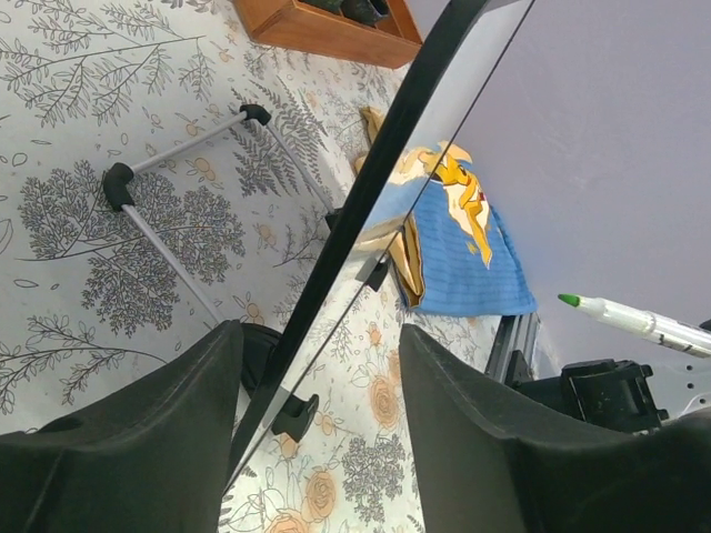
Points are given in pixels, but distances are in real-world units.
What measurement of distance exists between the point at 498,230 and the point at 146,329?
693 millimetres

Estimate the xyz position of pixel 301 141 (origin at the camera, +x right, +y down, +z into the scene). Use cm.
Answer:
(-4.6, -10.6, 40.5)

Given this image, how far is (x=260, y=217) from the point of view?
32.6 cm

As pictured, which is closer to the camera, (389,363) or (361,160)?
(389,363)

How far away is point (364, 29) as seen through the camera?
1.566 ft

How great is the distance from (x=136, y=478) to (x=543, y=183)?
83.9 centimetres

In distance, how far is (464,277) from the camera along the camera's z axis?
0.60m

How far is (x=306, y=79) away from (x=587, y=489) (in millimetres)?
450

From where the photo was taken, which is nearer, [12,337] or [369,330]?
[12,337]

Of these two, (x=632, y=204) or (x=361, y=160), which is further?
(x=632, y=204)

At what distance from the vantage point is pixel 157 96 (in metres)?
0.28

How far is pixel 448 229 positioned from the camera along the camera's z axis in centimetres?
61.4

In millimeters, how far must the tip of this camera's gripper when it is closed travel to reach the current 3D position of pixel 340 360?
205

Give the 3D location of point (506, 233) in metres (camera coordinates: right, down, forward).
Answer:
(0.264, -0.058, 0.858)

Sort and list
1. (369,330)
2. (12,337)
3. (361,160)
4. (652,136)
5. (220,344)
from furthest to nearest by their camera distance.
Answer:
(652,136), (361,160), (369,330), (12,337), (220,344)

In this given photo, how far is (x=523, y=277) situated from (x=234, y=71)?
2.112 ft

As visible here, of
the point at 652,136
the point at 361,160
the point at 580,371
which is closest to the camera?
the point at 361,160

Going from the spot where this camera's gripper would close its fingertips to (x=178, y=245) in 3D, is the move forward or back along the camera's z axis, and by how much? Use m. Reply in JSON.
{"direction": "forward", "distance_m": 0.110}

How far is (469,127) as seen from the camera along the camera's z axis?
2.687ft

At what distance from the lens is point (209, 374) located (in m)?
0.10

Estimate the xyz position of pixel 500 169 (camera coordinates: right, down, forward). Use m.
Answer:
(0.245, -0.165, 0.825)

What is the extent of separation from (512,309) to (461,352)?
23.6cm

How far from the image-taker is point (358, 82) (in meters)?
0.55

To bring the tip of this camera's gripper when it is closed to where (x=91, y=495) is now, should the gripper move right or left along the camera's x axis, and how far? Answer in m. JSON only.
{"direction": "left", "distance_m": 0.020}

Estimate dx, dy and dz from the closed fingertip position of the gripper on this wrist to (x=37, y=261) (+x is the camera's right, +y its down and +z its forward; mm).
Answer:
(-124, -22, 44)

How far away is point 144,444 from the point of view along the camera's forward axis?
0.07 meters

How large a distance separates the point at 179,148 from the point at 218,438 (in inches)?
8.41
